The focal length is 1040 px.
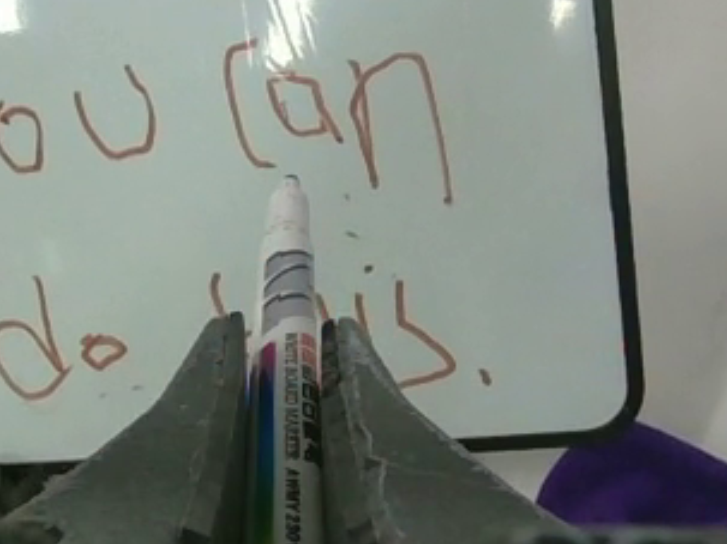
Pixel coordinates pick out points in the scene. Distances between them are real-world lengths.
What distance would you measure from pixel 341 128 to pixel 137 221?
3.22 inches

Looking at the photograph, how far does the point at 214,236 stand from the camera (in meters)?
0.37

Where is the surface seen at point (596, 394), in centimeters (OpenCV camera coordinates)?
(7.9, 4.1, 36.2)

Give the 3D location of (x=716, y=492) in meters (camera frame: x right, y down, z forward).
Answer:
(0.119, 0.074, 0.362)

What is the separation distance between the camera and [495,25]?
1.095 ft

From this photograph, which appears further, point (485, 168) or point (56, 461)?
point (56, 461)

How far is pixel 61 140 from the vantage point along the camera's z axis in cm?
36.3

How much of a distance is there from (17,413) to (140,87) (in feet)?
0.45

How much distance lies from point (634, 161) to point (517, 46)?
0.18 meters

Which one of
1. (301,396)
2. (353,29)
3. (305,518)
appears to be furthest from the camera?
(353,29)

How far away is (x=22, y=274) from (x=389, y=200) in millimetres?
140

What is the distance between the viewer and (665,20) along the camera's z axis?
0.56m

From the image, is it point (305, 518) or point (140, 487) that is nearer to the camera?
point (140, 487)

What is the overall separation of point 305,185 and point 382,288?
0.04 m

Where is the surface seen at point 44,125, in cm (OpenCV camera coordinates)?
(-11.4, -5.2, 36.2)

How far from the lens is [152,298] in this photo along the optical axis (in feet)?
1.23

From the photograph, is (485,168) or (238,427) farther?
(485,168)

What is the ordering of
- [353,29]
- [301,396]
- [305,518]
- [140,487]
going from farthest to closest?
[353,29]
[301,396]
[305,518]
[140,487]

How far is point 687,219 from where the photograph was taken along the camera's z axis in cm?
46.4

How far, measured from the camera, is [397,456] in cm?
9.4

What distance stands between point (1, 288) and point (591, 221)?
0.21 metres

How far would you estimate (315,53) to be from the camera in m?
0.34

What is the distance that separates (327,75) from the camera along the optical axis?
0.34 m
